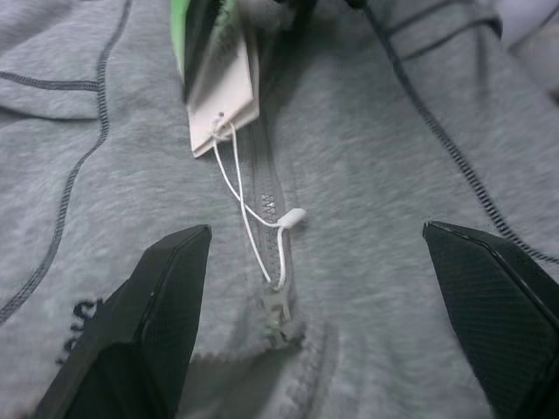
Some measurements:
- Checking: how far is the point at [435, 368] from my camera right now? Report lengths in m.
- Looks like 0.104 m.
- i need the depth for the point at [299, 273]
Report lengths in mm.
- Estimated at 133 mm.
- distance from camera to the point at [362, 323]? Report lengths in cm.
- 11.7 cm from the camera.
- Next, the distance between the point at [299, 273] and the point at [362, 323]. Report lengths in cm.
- Somewhere around 3.0 cm.
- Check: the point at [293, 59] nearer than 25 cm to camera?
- Yes.
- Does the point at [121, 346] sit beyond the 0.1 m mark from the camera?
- No.
